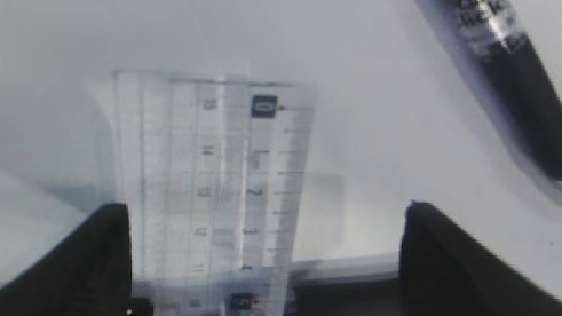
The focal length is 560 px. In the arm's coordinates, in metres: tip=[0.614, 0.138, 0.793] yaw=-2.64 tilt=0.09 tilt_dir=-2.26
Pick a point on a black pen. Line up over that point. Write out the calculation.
Black pen: at (348, 307)
Spot straight below the gripper: (260, 200)
Offset right in the picture: about 0.021 m
Offset up in the picture: about -0.028 m
Picture right, in the arm's axes = (cos(yaw), sin(yaw)) = (cos(-2.64), sin(-2.64)) = (-0.877, -0.481)
Picture up, in the arm's axes = (-sin(yaw), cos(yaw)) = (0.481, -0.877)
Move = offset right * picture right + offset up * picture up = 0.021 * (-0.877, -0.481) + (-0.028) * (0.481, -0.877) = (-0.032, 0.014) m
Target = tip + move = (0.614, 0.138) + (-0.032, 0.014) = (0.582, 0.152) m
Length of the move = sqrt((-0.032)^2 + 0.014^2) = 0.035 m
Lined up before moving (within 0.02 m)? 0.035 >= 0.02, so no
